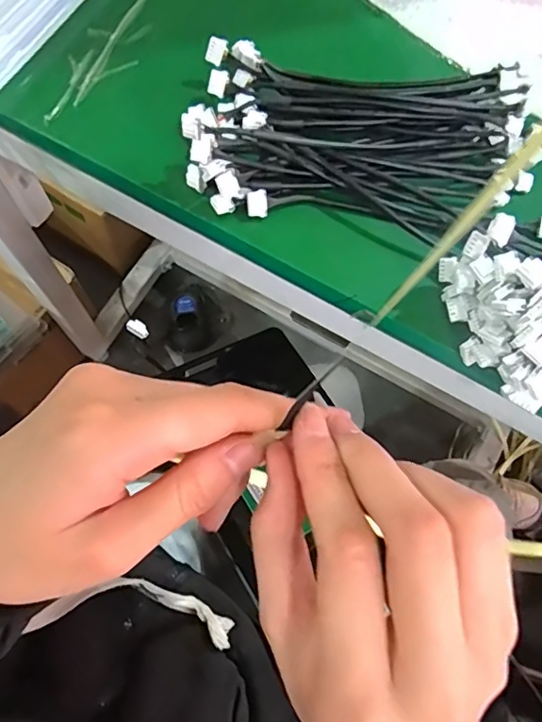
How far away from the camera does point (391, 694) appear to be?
0.425 ft

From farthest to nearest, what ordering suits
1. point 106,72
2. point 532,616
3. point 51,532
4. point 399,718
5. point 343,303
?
point 532,616 > point 106,72 > point 343,303 > point 51,532 > point 399,718

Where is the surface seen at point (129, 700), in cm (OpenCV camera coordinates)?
(-9.4, 22.5, 35.7)

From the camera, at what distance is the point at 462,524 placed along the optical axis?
135 millimetres

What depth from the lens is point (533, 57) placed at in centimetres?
38.4

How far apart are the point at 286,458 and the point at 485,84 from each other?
1.073ft

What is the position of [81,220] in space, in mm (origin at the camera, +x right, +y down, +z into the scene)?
(-355, -264, 1019)

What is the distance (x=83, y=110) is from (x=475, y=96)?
0.26 m

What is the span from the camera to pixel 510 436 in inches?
40.39

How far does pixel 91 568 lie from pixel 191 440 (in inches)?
1.85

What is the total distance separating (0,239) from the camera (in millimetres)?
639

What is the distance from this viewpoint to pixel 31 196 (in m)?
0.62

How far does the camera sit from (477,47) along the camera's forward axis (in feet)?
1.29

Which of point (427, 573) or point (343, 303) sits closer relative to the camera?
point (427, 573)

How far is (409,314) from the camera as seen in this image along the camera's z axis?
1.064 feet

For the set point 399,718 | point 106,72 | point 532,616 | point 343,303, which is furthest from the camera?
point 532,616

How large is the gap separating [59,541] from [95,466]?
25 millimetres

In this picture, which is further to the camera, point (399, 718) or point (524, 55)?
point (524, 55)

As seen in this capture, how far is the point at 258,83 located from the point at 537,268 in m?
0.22

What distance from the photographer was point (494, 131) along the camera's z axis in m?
0.35

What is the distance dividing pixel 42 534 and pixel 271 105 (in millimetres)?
295

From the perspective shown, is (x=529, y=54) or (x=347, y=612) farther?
(x=529, y=54)

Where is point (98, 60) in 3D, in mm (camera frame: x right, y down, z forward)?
(-118, -205, 373)
